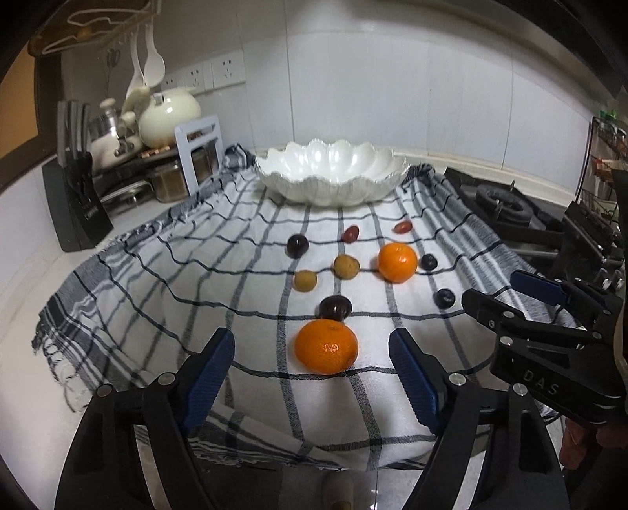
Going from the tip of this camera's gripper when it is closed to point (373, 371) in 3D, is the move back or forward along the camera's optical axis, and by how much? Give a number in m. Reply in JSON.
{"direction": "forward", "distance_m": 0.043}

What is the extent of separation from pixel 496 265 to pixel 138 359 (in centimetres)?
41.4

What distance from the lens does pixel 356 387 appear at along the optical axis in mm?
165

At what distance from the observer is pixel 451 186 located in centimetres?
35.6

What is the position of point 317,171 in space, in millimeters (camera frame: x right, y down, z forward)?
(15, -209, 503)

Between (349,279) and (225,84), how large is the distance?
1.827ft

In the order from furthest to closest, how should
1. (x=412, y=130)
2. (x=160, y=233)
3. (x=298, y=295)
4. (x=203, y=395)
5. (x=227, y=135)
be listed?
1. (x=227, y=135)
2. (x=412, y=130)
3. (x=160, y=233)
4. (x=298, y=295)
5. (x=203, y=395)

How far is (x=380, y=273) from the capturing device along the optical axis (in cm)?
25.0

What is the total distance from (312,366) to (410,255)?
0.502 ft

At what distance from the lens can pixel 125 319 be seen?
0.22 meters

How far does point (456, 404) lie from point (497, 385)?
6.05 inches

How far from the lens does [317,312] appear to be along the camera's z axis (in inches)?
8.87

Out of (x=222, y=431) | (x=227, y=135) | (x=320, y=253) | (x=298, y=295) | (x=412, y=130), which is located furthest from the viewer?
(x=227, y=135)

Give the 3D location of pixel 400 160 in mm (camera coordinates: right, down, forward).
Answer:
(173, -205, 413)

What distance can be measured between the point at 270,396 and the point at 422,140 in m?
0.61

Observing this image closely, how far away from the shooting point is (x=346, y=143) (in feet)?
1.68

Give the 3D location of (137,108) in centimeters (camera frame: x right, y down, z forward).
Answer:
(-39.1, -35.7, 34.8)

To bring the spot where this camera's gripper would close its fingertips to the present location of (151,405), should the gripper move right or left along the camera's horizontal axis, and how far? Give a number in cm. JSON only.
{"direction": "left", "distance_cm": 5.0}

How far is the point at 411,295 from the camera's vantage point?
234 millimetres

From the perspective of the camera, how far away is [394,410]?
5.75 inches

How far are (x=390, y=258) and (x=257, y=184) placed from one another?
14.70 inches

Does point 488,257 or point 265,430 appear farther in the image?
point 488,257

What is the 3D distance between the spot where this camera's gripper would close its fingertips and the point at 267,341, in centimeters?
8.7

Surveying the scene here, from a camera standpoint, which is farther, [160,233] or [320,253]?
[160,233]

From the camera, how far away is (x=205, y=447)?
0.13 meters

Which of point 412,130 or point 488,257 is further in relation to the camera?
point 412,130

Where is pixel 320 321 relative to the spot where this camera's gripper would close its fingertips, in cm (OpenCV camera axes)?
(0.7, 0.7, 4.6)
